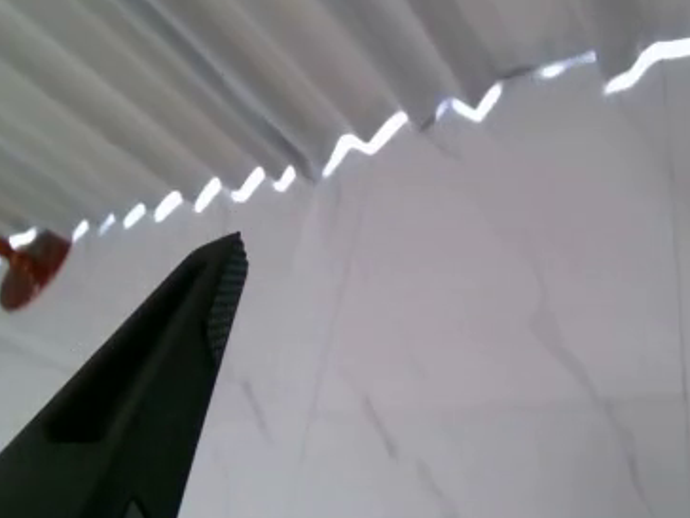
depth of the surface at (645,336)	1.05 metres.
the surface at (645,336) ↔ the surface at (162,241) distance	1.62 metres.
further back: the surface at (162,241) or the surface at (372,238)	The surface at (162,241).
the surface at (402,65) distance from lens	1.48 metres.
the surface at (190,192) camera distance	2.13 metres.
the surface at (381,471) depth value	1.23 metres.
